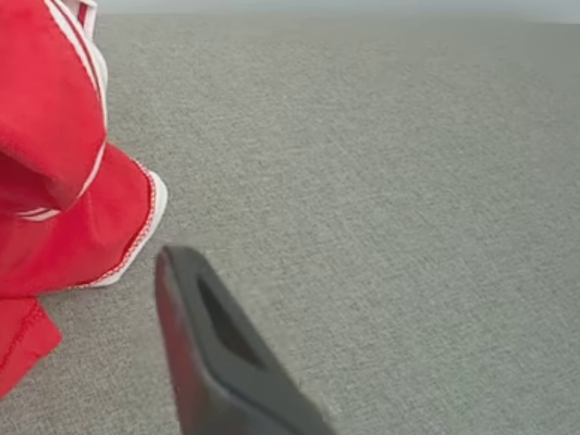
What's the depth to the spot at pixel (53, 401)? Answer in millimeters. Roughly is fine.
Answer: About 223 millimeters
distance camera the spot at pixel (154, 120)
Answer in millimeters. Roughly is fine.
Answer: About 339 millimeters
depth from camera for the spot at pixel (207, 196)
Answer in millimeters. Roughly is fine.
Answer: About 318 millimeters
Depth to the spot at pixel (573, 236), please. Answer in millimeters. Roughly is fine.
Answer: About 416 millimeters
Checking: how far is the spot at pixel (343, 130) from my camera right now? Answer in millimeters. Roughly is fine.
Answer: About 398 millimeters
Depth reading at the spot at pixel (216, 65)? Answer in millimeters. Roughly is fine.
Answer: About 400 millimeters
